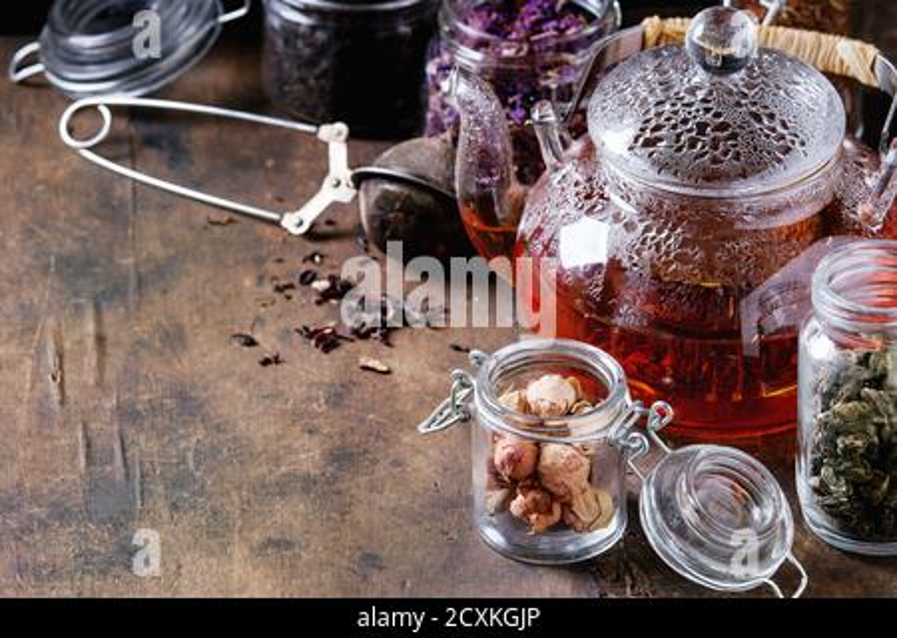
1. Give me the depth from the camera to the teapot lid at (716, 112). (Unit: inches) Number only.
35.2
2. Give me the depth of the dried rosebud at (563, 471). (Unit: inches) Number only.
34.0
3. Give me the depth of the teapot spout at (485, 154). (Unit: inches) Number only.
37.6
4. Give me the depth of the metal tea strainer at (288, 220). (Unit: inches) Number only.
40.7
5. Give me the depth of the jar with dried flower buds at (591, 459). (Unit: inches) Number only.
34.3
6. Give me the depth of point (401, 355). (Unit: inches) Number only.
38.1
